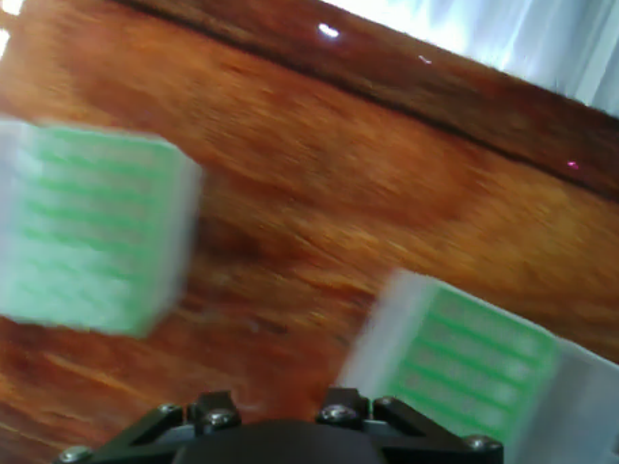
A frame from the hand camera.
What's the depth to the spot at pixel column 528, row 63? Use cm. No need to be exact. 52 centimetres.
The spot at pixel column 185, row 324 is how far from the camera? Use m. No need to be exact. 0.51 metres.
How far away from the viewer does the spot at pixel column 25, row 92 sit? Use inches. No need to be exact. 20 inches.
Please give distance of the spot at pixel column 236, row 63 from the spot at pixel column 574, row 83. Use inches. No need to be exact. 11 inches.
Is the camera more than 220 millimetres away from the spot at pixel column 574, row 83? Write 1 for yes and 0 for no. 1
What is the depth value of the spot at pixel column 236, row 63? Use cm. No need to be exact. 50 centimetres.
